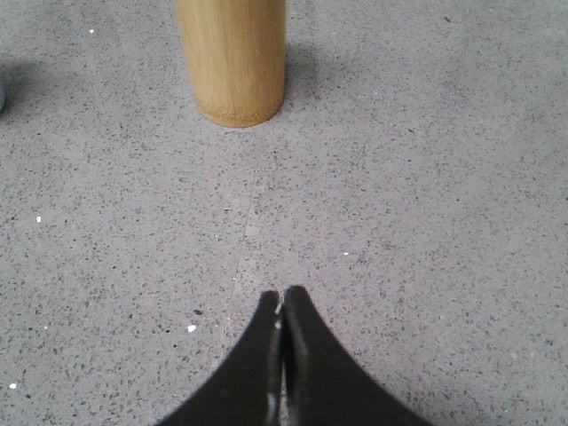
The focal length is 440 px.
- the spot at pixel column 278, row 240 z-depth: 30.5 cm.
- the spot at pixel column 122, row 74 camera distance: 40.4 cm.
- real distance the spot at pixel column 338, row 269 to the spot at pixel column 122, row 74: 27.0 cm.
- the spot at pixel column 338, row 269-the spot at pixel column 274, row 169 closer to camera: The spot at pixel column 338, row 269.
